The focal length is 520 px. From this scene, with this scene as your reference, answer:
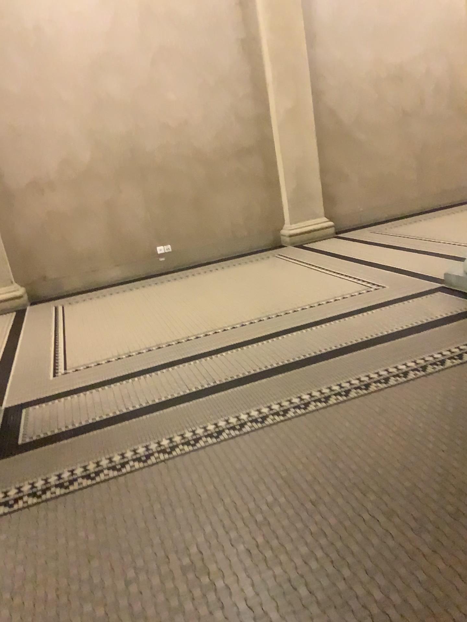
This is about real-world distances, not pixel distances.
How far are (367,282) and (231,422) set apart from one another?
8.30 ft

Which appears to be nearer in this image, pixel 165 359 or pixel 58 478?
pixel 58 478

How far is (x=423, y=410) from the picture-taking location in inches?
101

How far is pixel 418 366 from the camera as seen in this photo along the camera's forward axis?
3.05 metres

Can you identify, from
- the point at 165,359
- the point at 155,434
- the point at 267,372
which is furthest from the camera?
the point at 165,359

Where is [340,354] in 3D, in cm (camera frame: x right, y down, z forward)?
(71, 33, 340)

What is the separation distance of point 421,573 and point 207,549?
0.74 m

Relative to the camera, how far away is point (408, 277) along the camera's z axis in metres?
4.68

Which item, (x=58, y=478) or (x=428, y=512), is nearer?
(x=428, y=512)

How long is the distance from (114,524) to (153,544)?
240 millimetres

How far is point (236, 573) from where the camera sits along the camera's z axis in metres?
1.77

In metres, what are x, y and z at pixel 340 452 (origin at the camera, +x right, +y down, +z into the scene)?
(0.49, 0.67, 2.34)

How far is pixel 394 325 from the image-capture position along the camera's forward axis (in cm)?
372

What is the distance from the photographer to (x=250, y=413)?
2793 millimetres

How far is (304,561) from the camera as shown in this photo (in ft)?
5.81

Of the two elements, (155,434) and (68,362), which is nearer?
(155,434)

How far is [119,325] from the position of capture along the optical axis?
4828mm

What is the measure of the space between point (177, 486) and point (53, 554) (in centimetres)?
57

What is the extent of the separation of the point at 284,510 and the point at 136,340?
255cm

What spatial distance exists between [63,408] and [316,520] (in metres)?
1.91

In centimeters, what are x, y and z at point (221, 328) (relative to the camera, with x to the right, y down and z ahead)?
(-9, 20, 434)

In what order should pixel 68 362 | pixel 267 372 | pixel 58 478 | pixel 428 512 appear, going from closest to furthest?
pixel 428 512 < pixel 58 478 < pixel 267 372 < pixel 68 362

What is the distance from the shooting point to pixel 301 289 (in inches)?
194
